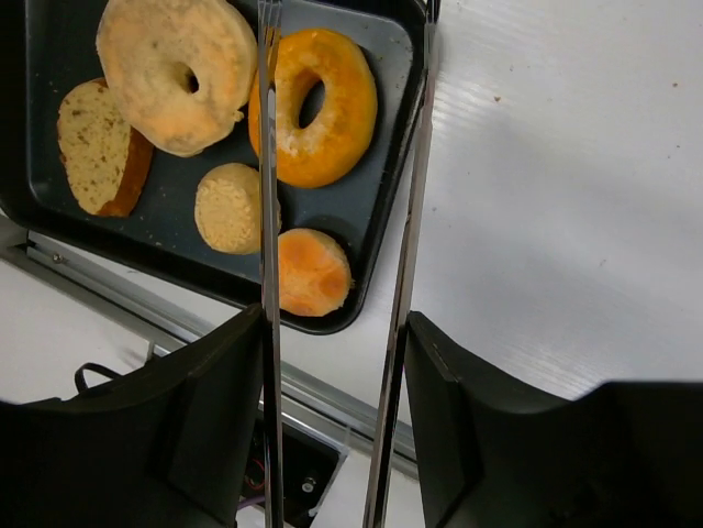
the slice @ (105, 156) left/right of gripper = left
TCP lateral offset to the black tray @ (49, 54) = left 240 millimetres
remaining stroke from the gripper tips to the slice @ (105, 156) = 193 millimetres
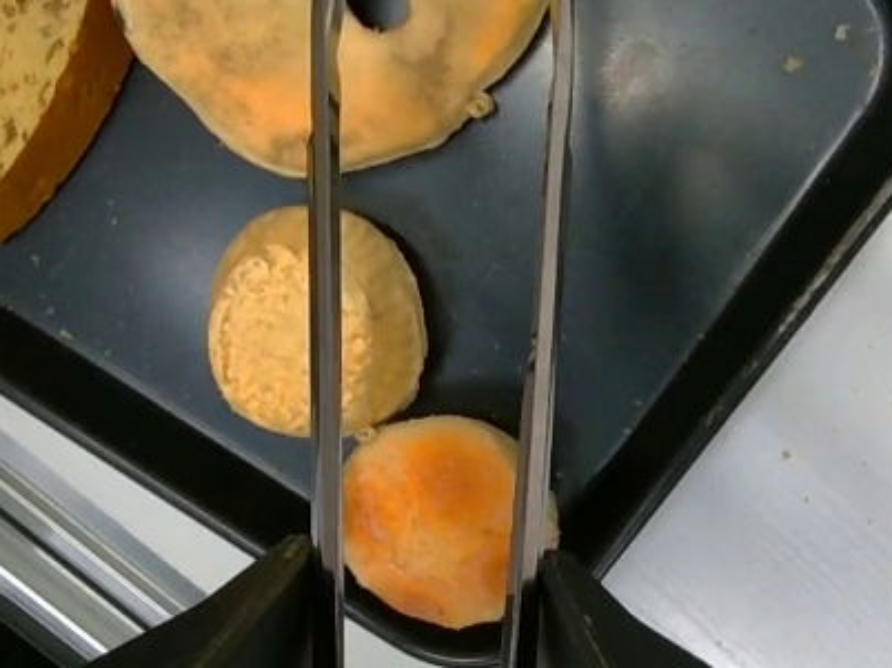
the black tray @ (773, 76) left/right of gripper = right
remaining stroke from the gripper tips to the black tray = 140 millimetres
